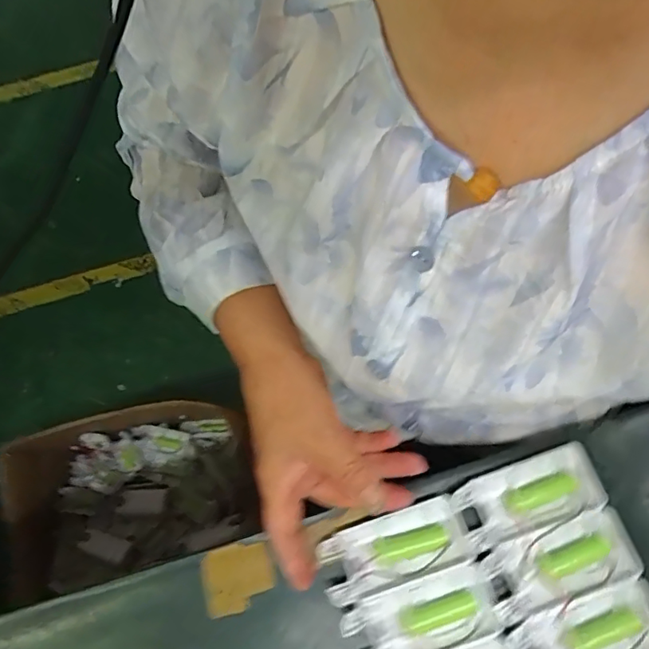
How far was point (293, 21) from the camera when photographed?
0.235 meters

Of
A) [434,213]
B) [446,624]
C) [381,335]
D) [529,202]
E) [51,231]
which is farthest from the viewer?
[51,231]

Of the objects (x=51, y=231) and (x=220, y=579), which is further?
(x=51, y=231)

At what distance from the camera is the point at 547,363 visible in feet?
0.903

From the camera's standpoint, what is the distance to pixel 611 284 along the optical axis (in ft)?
0.797

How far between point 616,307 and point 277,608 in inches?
11.07

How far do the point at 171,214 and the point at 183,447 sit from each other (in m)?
0.644

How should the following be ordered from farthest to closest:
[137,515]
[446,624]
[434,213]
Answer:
1. [137,515]
2. [446,624]
3. [434,213]

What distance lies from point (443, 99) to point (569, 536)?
0.298 m

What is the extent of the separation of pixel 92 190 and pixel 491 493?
4.390ft

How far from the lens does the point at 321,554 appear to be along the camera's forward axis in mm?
355

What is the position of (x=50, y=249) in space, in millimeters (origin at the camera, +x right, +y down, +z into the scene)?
(-691, -190, 1345)

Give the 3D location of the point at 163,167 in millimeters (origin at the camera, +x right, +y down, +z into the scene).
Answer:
(-116, -113, 386)

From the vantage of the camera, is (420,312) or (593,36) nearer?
(593,36)

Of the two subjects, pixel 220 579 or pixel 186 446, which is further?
pixel 186 446

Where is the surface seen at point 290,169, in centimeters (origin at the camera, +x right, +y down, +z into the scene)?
(-1.9, -8.7, 30.3)

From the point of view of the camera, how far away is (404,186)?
0.812 ft

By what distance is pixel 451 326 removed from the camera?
0.268 metres

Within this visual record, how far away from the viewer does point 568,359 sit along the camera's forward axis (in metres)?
0.269

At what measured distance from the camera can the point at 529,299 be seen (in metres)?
0.242

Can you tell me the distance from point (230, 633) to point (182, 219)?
11.12 inches

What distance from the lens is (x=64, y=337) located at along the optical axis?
52.89 inches
